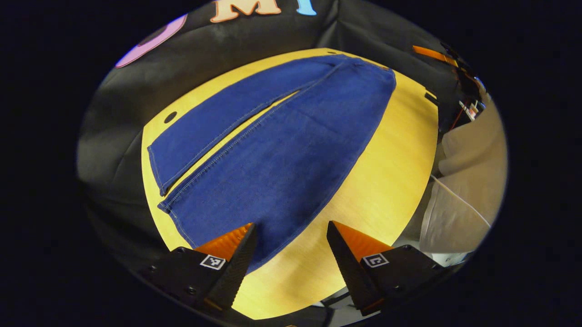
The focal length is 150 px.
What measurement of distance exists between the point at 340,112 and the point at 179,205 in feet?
0.928

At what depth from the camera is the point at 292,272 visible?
11.3 cm

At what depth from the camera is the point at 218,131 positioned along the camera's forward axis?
0.686 feet

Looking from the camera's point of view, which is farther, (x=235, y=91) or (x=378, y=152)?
(x=235, y=91)

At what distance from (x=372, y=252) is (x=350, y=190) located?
90 mm

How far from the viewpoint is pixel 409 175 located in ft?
0.493

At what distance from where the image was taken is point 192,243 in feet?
0.407

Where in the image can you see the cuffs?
(159, 181)

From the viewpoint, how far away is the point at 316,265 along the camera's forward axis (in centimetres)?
11.5

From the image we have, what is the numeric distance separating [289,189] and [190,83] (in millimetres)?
524

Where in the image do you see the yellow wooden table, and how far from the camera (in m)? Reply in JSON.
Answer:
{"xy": [391, 181], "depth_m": 0.150}

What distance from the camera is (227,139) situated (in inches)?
7.81

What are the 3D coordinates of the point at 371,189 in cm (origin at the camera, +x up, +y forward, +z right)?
(-3.1, 15.0, 9.5)

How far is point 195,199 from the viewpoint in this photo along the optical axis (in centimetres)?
15.4

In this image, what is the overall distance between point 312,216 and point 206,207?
124 millimetres

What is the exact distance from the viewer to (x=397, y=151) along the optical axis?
0.167 meters

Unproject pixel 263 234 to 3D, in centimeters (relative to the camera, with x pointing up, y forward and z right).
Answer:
(-8.0, 13.3, -2.8)

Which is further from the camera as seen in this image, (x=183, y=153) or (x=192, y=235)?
(x=183, y=153)

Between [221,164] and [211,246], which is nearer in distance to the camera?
[211,246]
